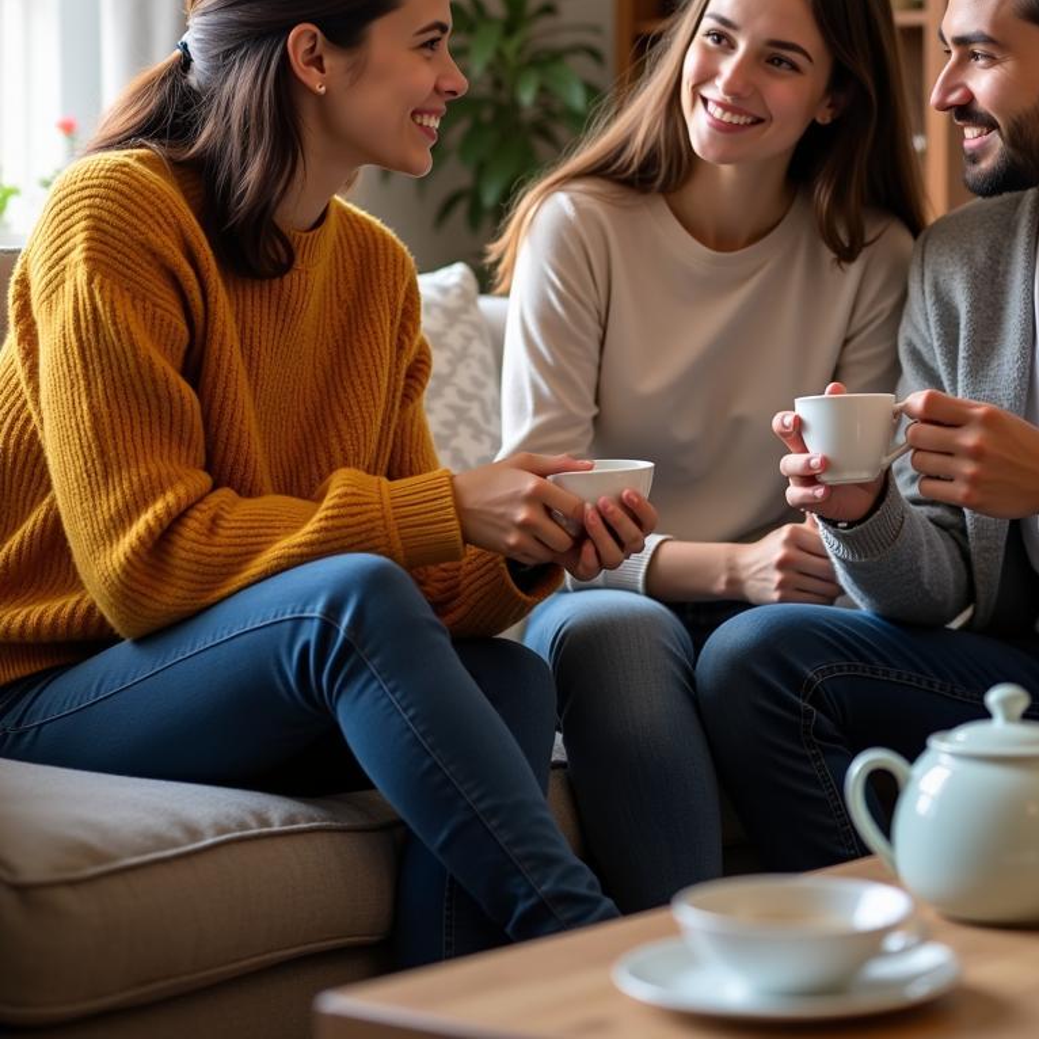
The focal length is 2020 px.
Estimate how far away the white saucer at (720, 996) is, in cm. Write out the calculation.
Edges: (612, 979), (955, 983)
True span ≈ 18.8 cm
Span in the image = sqrt((955 - 612)^2 + (983 - 979)^2) = 343 px
Distance from the camera = focal length * true span / span in the image = 2020 * 18.8 / 343 = 110.7 cm
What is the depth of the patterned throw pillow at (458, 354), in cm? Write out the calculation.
Edges: (456, 262), (467, 470)
True span ≈ 28.0 cm
Span in the image = sqrt((467 - 456)^2 + (470 - 262)^2) = 208 px
Distance from the camera = focal length * true span / span in the image = 2020 * 28.0 / 208 = 271.9 cm
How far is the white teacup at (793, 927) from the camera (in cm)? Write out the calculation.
Edges: (672, 915), (912, 915)
True span ≈ 12.8 cm
Span in the image = 912 - 672 = 240 px
Distance from the camera = focal length * true span / span in the image = 2020 * 12.8 / 240 = 107.7 cm
